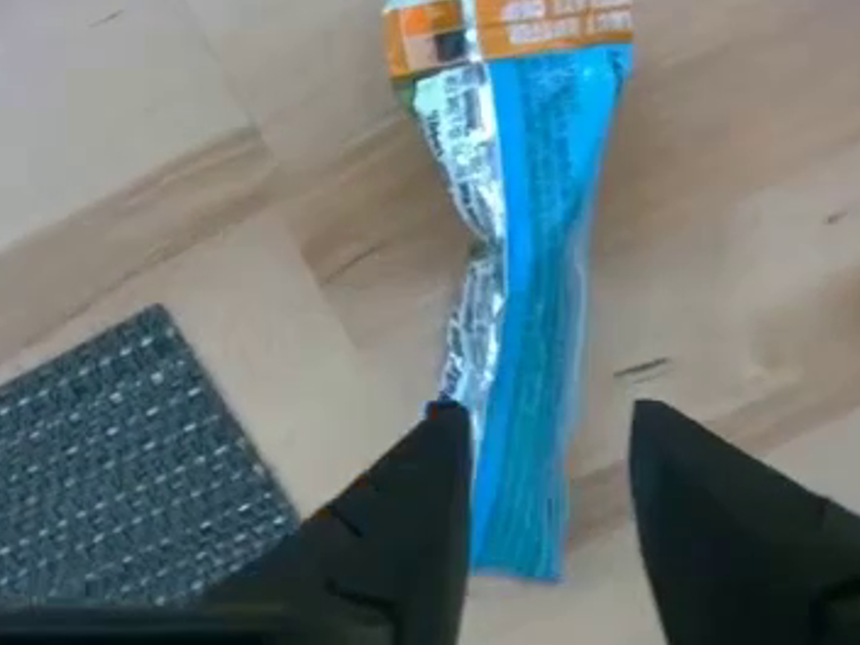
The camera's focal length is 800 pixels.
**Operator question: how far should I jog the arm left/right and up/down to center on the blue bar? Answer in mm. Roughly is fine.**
Left by 6 millimetres / up by 11 millimetres

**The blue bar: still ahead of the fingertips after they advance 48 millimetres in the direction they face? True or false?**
False

